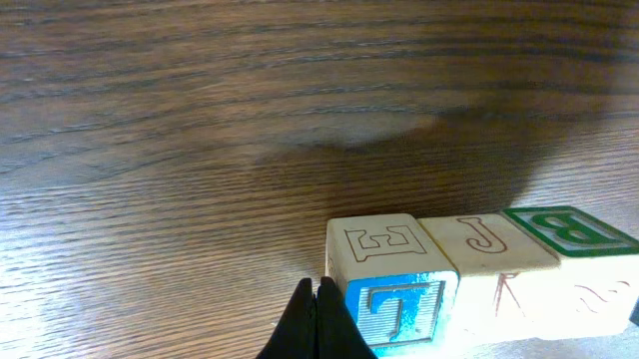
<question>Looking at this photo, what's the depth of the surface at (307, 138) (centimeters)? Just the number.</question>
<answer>10</answer>
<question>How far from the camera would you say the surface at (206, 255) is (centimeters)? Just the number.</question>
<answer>10</answer>
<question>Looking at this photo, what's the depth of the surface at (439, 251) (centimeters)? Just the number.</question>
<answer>9</answer>
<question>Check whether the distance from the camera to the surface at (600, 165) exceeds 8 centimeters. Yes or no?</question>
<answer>Yes.</answer>
